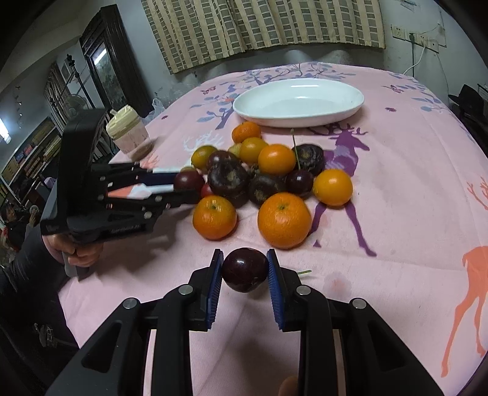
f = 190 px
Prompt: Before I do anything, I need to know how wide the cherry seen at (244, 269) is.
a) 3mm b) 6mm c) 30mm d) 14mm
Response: c)

